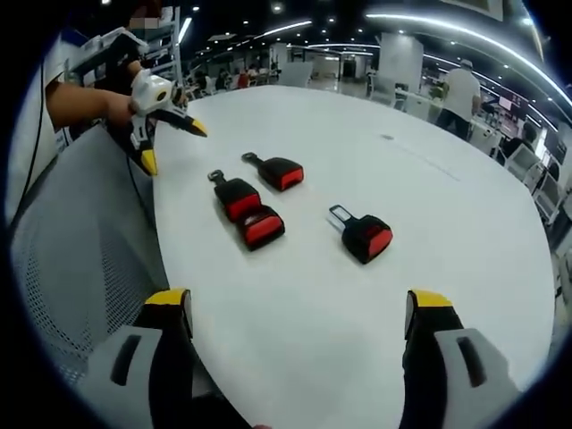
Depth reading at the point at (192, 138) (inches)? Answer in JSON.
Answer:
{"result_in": 20.6}
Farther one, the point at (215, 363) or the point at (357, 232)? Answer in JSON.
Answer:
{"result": "point at (357, 232)"}
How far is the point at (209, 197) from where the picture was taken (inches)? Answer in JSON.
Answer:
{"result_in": 12.3}
